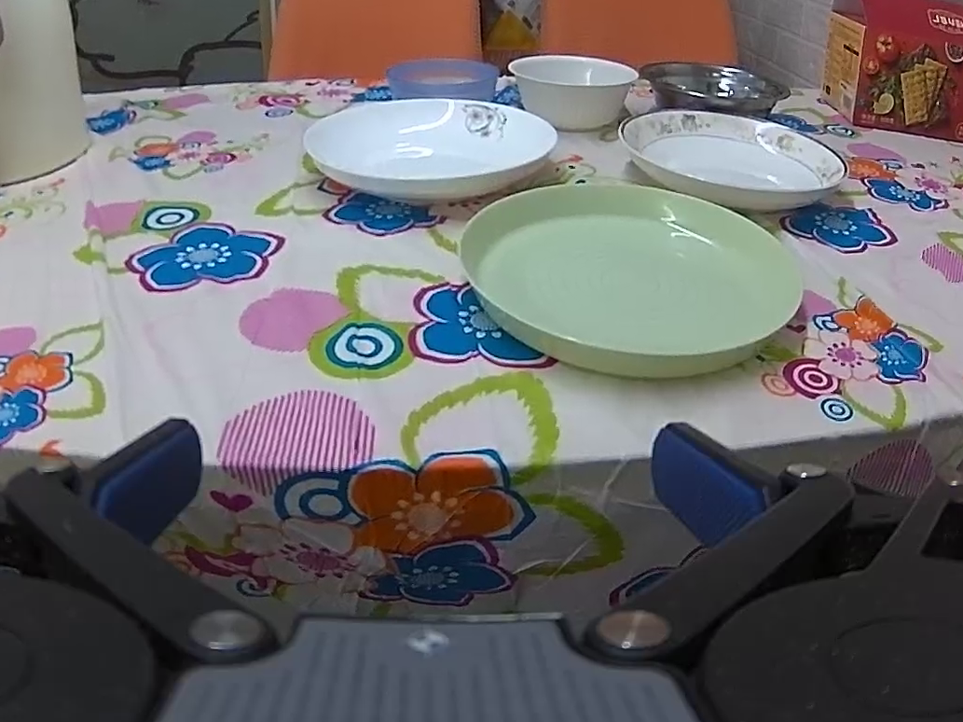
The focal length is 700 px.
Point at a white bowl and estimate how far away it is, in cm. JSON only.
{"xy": [430, 149], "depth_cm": 53.2}
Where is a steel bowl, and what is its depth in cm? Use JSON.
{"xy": [673, 90], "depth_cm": 56.2}
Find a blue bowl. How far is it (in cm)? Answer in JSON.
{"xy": [404, 82], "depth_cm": 57.8}
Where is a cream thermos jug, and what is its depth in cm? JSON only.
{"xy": [0, 6], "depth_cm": 43.7}
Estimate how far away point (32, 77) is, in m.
0.482
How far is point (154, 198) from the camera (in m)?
0.465
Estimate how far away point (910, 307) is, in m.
0.329
